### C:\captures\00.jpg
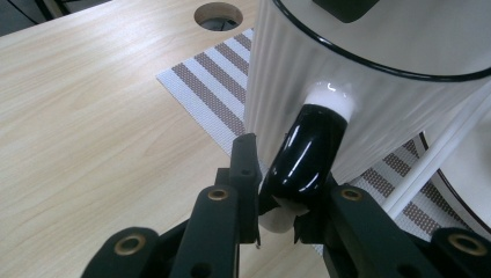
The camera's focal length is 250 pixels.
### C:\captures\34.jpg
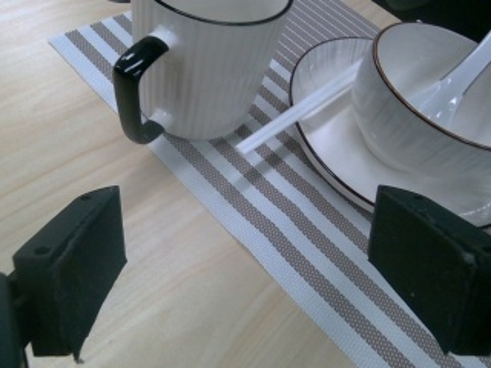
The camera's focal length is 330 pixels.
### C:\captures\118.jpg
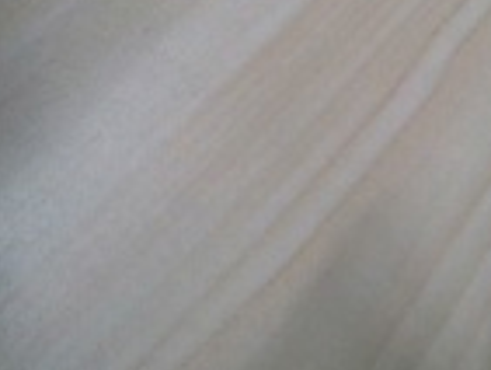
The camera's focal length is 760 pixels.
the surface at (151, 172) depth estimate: 120 mm
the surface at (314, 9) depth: 143 mm
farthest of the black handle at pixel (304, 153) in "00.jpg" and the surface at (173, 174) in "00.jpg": The surface at (173, 174) in "00.jpg"
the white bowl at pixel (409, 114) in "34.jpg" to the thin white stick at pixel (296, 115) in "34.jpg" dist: 64 mm
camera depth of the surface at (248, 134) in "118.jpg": 128 mm
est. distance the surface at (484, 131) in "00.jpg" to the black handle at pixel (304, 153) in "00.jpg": 201 mm
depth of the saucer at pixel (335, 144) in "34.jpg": 259 mm
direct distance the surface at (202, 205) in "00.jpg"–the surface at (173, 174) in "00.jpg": 103 mm
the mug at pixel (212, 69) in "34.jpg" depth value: 176 mm
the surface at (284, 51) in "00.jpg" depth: 76 mm
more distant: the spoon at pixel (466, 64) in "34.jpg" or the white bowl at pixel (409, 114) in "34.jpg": The spoon
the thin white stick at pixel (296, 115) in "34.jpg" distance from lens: 221 mm
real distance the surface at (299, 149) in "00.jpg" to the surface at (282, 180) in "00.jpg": 9 mm
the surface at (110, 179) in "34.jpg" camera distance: 204 mm
